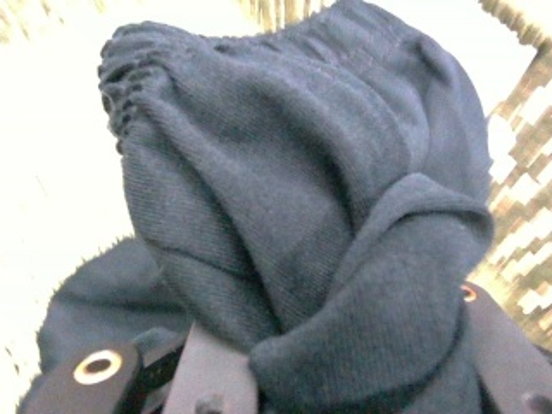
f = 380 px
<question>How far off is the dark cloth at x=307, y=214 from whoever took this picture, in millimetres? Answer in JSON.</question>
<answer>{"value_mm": 73}</answer>
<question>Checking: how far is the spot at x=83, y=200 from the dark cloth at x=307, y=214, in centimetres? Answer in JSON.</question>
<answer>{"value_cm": 15.9}</answer>
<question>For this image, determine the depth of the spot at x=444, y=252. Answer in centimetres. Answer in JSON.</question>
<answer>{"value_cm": 6.3}</answer>
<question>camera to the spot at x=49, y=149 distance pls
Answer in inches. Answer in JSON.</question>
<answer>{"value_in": 8.1}</answer>
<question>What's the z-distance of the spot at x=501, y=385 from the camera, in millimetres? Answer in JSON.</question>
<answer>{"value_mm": 56}</answer>
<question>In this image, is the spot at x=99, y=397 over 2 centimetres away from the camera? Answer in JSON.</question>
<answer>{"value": true}</answer>
